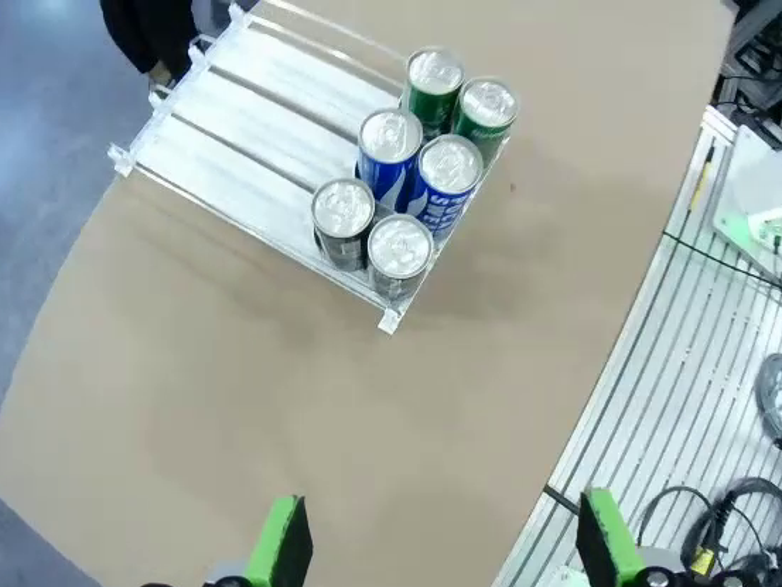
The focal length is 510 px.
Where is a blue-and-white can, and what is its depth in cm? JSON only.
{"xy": [450, 163], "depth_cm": 39.1}
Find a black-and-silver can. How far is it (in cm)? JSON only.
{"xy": [400, 243], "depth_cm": 39.8}
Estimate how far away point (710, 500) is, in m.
0.702
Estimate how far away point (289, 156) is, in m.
0.507
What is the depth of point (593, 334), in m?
0.551
